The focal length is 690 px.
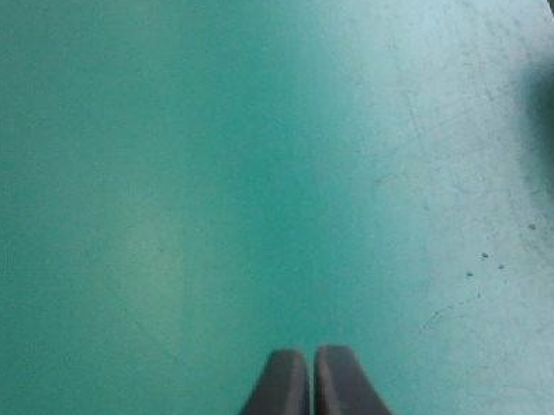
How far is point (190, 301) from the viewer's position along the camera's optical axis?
15.74 inches

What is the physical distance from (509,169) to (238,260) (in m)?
0.162

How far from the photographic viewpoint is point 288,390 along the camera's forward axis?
0.324 ft

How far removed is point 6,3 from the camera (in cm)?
58.3

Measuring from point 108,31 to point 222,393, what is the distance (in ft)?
0.983

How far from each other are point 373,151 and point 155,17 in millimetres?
213

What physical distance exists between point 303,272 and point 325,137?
91mm

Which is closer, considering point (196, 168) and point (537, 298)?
point (537, 298)

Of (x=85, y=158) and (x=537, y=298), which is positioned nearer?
(x=537, y=298)

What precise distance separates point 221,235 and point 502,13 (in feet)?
0.743

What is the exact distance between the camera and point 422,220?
38.6cm

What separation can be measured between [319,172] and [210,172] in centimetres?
7.2

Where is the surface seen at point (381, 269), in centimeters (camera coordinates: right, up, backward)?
(5.7, -3.4, -37.7)

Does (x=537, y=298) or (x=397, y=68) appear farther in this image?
(x=397, y=68)

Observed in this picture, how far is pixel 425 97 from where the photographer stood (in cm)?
42.5

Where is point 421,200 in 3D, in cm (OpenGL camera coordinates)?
(8.2, 0.4, -39.2)

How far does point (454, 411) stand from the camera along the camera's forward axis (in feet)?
1.088

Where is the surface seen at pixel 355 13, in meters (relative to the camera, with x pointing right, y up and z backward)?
(0.053, 0.132, -0.474)

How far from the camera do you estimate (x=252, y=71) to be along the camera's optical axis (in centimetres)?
47.4

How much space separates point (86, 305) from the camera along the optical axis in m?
0.417

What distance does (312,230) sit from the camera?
0.401 meters
